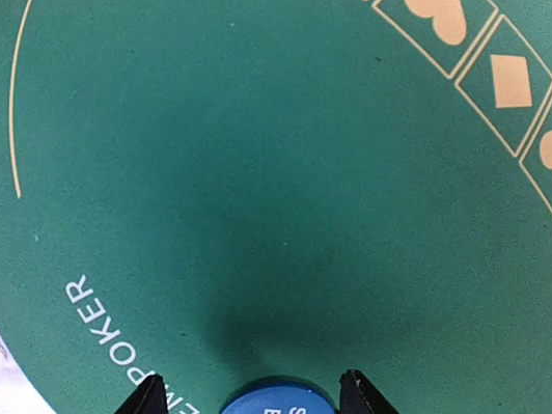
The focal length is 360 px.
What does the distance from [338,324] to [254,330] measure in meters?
0.031

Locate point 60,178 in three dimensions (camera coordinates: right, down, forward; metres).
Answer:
(-0.077, -0.010, 0.112)

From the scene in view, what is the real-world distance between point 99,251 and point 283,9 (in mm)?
110

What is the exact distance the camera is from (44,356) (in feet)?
0.371

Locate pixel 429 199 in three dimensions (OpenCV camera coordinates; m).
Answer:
(0.058, -0.003, 0.127)

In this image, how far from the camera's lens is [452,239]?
0.424 ft

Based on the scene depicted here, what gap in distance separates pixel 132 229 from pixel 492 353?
161 millimetres

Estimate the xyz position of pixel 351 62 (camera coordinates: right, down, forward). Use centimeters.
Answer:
(2.8, -5.3, 12.2)

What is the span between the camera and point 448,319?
5.14 inches

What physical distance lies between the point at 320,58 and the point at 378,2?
37mm

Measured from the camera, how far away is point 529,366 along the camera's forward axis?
0.138 m

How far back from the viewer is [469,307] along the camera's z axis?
132 mm

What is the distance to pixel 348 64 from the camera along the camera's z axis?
0.401 ft

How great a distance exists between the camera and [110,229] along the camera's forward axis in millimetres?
115

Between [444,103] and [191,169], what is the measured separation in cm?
10.0

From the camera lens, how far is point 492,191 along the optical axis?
0.429 ft

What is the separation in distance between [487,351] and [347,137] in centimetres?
11.4

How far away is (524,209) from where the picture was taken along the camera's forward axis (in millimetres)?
133
